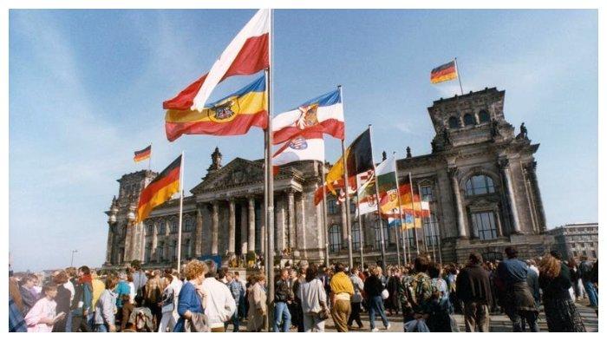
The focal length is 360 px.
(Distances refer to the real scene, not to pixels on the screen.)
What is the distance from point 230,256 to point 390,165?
29899 millimetres

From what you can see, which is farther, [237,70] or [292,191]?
[292,191]

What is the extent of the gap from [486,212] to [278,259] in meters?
21.6

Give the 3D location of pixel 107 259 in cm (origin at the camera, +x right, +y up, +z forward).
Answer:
(-3232, -1470, 5928)

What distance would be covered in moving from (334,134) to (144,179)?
5536 cm

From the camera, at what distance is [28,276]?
9.20 meters

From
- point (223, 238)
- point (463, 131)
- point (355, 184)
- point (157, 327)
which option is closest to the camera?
point (157, 327)

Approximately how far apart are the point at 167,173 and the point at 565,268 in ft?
49.7

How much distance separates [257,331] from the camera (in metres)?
11.7

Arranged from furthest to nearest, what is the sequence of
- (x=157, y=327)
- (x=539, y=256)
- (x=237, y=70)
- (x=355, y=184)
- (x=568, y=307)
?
1. (x=539, y=256)
2. (x=355, y=184)
3. (x=157, y=327)
4. (x=237, y=70)
5. (x=568, y=307)

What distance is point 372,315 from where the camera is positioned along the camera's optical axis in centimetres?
1200

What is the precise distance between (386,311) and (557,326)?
35.7ft

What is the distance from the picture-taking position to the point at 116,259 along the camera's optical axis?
58.7m

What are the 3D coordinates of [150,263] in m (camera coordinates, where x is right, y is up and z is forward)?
(-23.91, -14.50, 56.28)

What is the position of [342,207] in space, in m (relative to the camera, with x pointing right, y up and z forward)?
(4.66, -4.50, 43.50)

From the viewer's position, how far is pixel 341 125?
51.1 feet

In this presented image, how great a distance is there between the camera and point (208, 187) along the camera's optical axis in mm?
49594

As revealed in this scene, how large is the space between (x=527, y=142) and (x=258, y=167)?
30442mm

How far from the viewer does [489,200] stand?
36000 mm

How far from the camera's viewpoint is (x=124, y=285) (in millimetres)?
12320

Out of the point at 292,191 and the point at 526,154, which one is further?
the point at 292,191

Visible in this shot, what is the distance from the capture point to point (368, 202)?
22609 mm

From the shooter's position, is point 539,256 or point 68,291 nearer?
point 68,291
